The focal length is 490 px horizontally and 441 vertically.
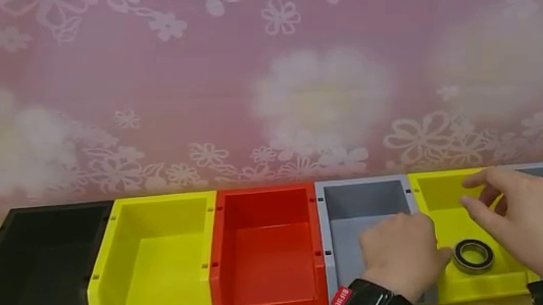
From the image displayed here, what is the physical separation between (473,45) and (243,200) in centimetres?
35.0

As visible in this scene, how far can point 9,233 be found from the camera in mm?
627

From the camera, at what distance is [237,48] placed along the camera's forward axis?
0.54m

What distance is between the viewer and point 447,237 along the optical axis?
1.965ft

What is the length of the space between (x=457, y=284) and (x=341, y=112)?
0.26 meters

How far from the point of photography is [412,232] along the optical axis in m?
0.46

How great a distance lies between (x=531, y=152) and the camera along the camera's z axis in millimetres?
652

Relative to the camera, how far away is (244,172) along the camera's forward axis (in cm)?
67.3

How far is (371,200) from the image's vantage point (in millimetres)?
651

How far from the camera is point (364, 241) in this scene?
49.0 centimetres

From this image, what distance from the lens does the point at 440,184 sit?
0.62 m

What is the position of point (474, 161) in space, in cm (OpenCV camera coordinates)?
(28.7, 1.5, 66.2)

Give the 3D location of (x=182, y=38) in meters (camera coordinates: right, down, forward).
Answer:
(-0.090, -0.130, 0.533)

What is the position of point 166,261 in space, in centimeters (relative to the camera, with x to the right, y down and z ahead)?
(-13.1, 15.4, 66.0)
